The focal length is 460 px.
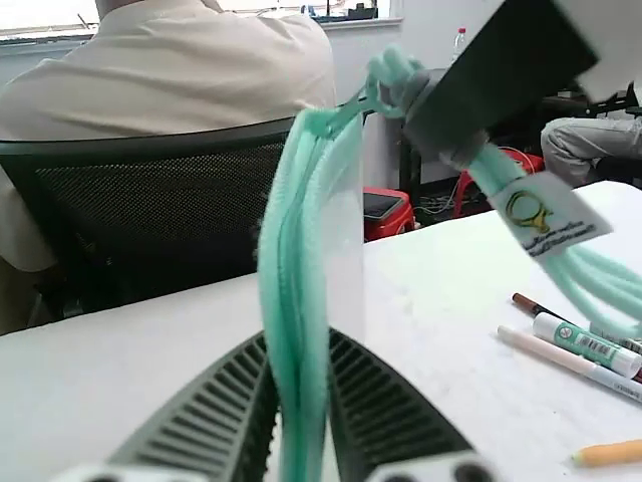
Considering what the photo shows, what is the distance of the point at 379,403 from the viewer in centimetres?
9.7

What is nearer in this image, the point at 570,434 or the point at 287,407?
the point at 287,407

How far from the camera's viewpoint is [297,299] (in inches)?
4.65

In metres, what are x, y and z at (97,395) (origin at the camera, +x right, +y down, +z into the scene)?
(-0.150, 0.112, 0.320)

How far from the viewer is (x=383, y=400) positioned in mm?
98

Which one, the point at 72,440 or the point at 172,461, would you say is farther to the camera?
the point at 72,440

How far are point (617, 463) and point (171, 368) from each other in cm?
29.1

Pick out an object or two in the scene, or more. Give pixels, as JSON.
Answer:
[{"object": "white marker", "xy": [582, 344]}, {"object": "white tag", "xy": [549, 216]}, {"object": "pouch", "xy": [301, 301]}, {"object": "table", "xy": [450, 301]}]

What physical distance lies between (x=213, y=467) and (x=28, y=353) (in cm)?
34.8

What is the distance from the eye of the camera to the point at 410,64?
16.3 cm

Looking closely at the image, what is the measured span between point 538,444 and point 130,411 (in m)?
0.26

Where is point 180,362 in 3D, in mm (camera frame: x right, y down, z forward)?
(-99, 96, 343)

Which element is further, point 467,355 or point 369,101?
point 467,355

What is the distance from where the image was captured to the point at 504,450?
0.880 feet

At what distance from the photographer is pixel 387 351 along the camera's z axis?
1.115ft

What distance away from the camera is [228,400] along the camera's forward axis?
97mm

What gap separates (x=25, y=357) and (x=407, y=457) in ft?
1.20

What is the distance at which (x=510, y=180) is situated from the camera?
0.15 m
